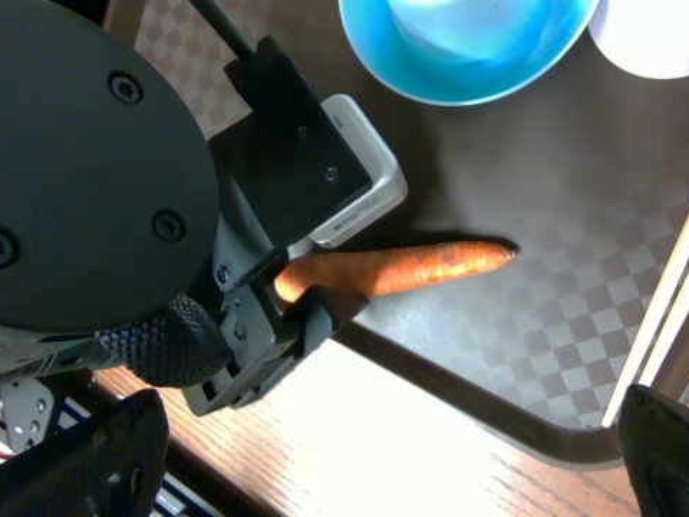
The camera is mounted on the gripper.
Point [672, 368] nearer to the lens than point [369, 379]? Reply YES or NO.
YES
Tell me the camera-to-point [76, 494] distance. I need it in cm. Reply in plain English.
The camera is 7.2 cm from point [76, 494].
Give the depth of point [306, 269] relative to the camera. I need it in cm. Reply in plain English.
Depth: 26.6 cm.
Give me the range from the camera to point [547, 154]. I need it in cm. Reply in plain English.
Approximately 23.4 cm.
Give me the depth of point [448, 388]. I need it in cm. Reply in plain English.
It's 26.2 cm away.
